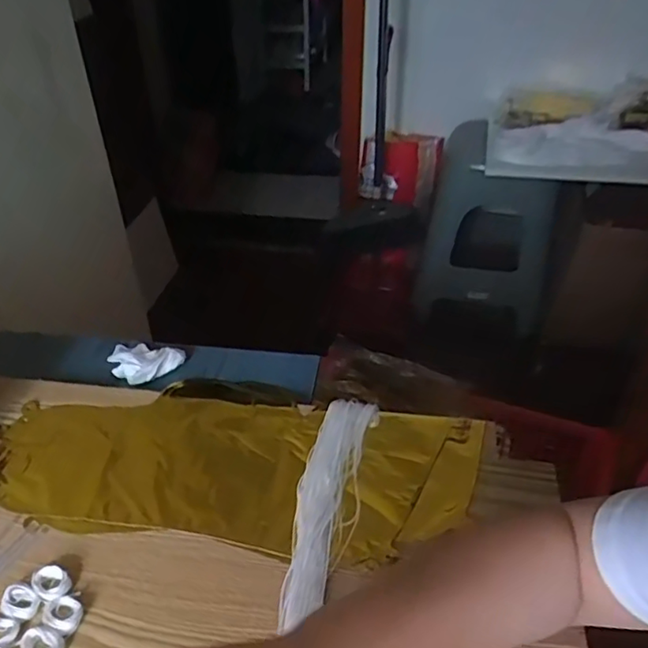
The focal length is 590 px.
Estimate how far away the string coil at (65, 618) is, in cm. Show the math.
Edges: (45, 604), (79, 624)
Actual size ≈ 2.8 cm
Apparent size = √((79 - 45)² + (624 - 604)²) = 39 px
Distance from the camera = focal length · actual size / apparent size = 590 · 2.8 / 39 = 42.4 cm
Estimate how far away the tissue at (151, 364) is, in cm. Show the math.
Edges: (107, 361), (186, 357)
Actual size ≈ 8.5 cm
Apparent size = √((186 - 107)² + (361 - 357)²) = 79 px
Distance from the camera = focal length · actual size / apparent size = 590 · 8.5 / 79 = 63.5 cm
